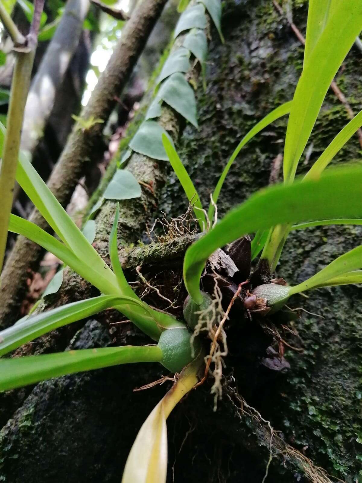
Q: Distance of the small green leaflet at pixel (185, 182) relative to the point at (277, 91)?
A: 18.9 cm
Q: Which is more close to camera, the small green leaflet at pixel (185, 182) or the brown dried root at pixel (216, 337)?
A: the brown dried root
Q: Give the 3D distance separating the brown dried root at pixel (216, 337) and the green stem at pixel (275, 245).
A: 8.4 cm
